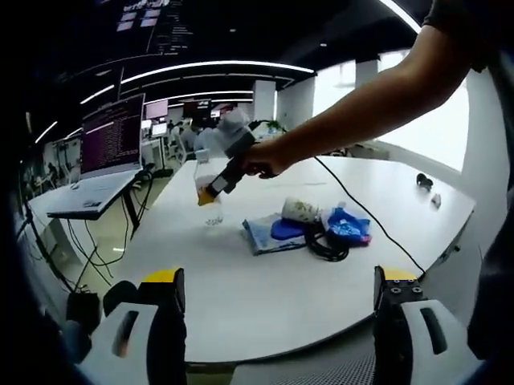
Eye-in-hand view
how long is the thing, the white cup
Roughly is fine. The maximum extent of the white cup is roughly 4 inches.
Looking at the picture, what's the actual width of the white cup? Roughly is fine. The true width of the white cup is 2 inches.
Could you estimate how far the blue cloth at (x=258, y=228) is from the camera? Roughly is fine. Seen from the camera, the blue cloth at (x=258, y=228) lies at a depth of 16 inches.
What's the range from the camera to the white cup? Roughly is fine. Along the camera's viewing axis, the white cup is 16 inches out.
